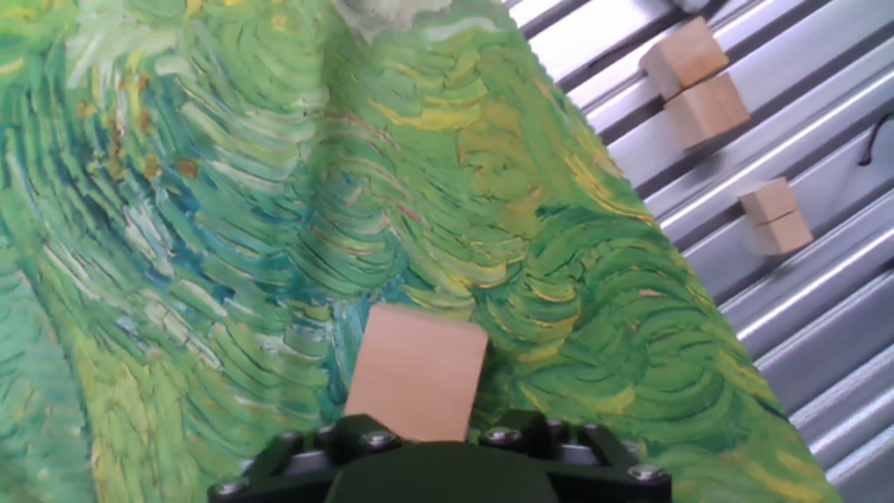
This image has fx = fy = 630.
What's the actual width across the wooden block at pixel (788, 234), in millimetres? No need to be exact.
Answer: 19mm
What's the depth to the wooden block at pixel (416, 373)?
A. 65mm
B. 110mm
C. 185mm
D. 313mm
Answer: D. 313mm
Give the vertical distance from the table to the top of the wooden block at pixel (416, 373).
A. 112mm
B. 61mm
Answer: B. 61mm
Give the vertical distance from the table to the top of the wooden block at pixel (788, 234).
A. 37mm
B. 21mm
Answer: B. 21mm
